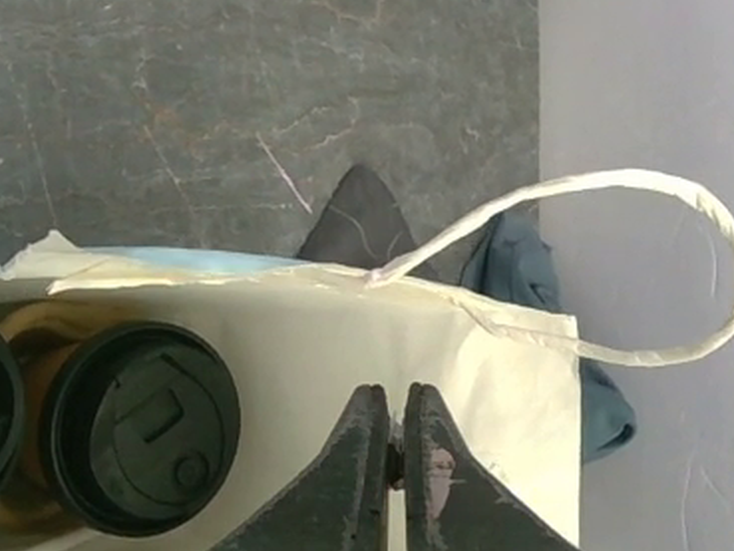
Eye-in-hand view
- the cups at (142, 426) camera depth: 13in
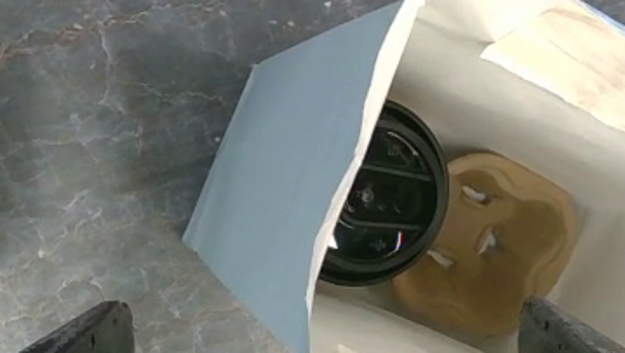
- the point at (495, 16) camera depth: 9in
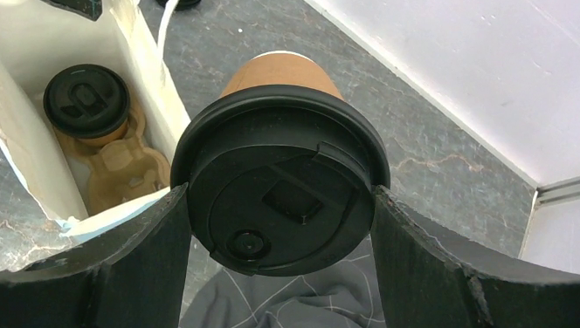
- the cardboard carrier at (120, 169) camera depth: 18in
